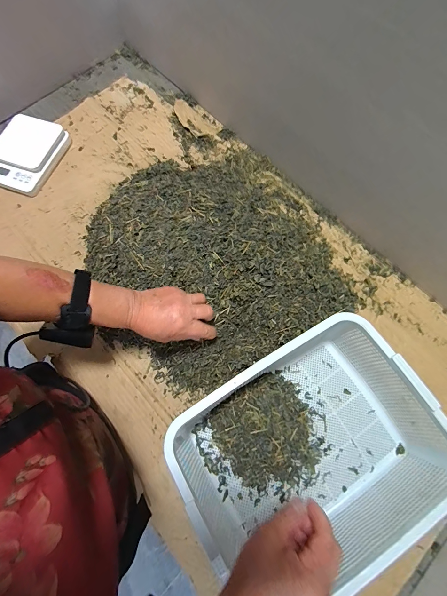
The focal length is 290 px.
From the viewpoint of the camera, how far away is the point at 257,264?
47.7 cm

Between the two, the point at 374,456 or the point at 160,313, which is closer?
the point at 160,313

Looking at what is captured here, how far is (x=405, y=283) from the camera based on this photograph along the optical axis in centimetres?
57.9

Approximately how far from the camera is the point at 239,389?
0.483 meters

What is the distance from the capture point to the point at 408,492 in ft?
1.425

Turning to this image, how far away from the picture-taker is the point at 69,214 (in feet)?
1.876

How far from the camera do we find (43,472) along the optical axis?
216mm

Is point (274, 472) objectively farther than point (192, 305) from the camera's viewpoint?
Yes

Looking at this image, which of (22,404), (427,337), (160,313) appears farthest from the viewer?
(427,337)

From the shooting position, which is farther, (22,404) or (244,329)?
(244,329)

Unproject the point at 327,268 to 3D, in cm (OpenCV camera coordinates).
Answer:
(20.0, -5.9, 56.8)

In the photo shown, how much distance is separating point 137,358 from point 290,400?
273mm

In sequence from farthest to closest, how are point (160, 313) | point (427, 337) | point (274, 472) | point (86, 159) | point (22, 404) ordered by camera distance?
1. point (86, 159)
2. point (427, 337)
3. point (274, 472)
4. point (160, 313)
5. point (22, 404)

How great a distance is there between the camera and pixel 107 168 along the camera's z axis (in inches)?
23.83

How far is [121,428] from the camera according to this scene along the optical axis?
47.8cm

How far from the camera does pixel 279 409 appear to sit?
47.0 centimetres

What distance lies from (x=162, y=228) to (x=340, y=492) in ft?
1.660

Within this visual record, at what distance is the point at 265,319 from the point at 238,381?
123 millimetres

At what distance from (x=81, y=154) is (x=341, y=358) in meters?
0.697

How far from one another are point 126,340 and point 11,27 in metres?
0.623

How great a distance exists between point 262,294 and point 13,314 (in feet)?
1.155

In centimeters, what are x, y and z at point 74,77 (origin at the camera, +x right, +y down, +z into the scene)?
(-37.7, -55.9, 66.6)

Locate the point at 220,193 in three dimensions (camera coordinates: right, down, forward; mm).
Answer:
(-7, -206, 547)
